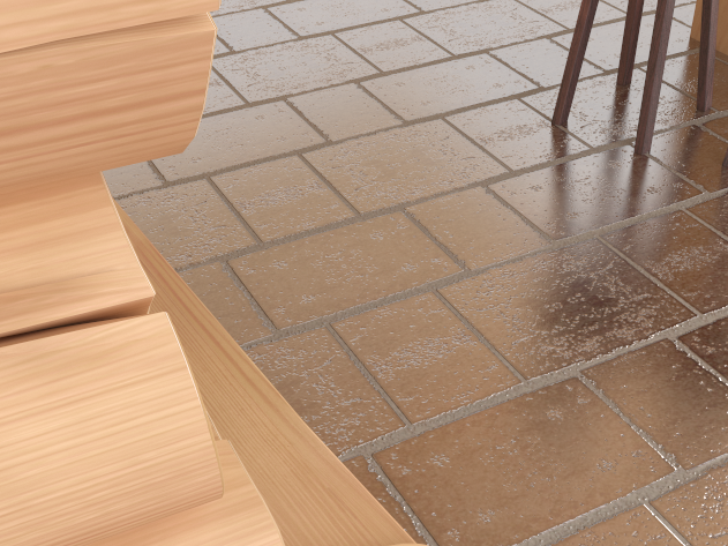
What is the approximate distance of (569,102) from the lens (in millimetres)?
3315

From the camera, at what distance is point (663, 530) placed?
1941 mm

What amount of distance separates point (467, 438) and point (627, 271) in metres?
0.77

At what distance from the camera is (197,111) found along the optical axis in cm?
62

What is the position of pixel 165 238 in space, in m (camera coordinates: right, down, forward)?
(-0.54, -0.09, 2.81)

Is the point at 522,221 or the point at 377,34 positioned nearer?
the point at 522,221

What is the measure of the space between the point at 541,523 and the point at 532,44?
7.75ft

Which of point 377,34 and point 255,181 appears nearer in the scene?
point 255,181

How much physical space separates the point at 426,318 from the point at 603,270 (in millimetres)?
509

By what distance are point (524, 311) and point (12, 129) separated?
2.05 meters

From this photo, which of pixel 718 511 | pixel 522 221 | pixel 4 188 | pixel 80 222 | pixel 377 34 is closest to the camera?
pixel 4 188

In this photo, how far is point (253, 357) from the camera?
239 cm

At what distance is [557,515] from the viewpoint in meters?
1.98

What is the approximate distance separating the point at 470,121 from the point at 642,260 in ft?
2.95

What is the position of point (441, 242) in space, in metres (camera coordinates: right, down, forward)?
(0.21, -0.08, 2.78)

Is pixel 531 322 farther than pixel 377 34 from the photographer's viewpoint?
No

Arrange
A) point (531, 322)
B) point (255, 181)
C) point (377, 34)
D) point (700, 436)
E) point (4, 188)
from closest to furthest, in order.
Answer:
point (4, 188) < point (700, 436) < point (531, 322) < point (255, 181) < point (377, 34)

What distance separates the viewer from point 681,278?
262cm

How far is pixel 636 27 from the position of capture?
3.44 meters

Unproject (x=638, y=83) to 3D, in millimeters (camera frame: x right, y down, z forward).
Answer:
(954, -656, 3589)

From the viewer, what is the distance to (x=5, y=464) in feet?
2.21

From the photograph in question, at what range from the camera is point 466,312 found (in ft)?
8.26

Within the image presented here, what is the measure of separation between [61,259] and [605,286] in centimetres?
207
